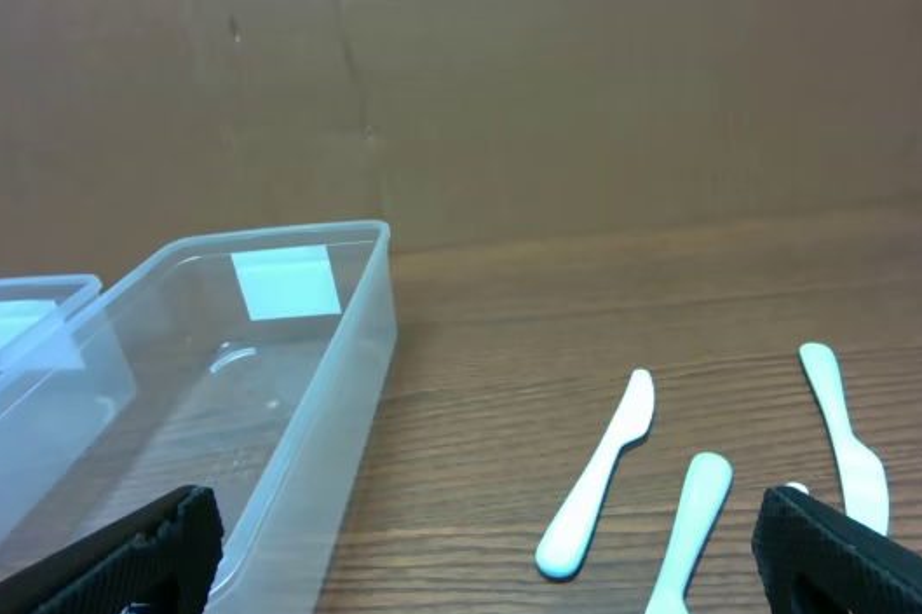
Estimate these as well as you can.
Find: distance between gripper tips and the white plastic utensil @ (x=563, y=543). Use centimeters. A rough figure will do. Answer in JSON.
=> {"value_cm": 21}
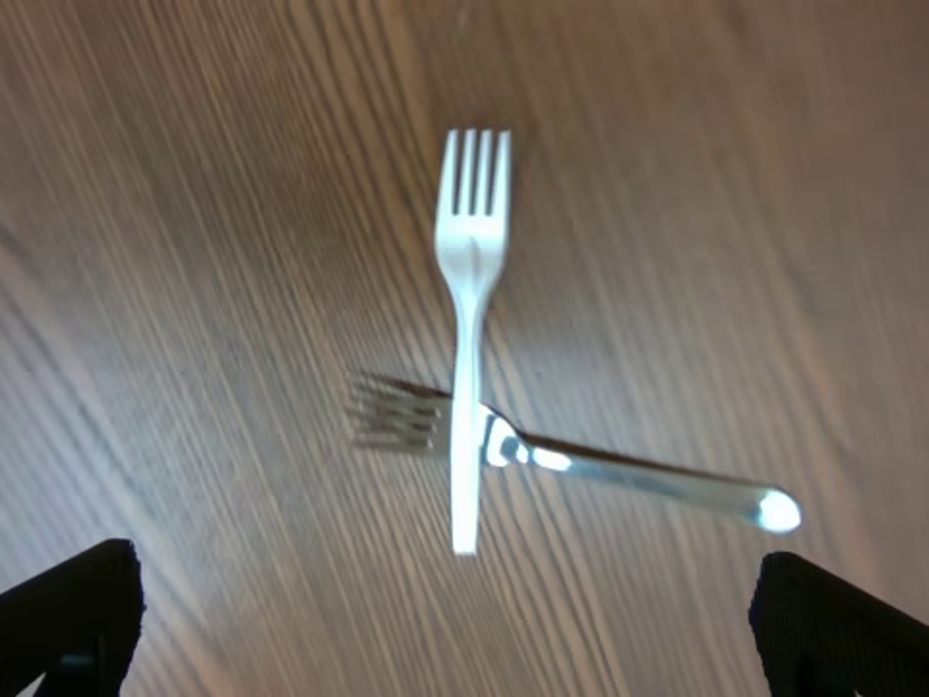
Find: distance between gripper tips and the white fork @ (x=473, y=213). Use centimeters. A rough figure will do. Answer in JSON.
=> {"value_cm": 17}
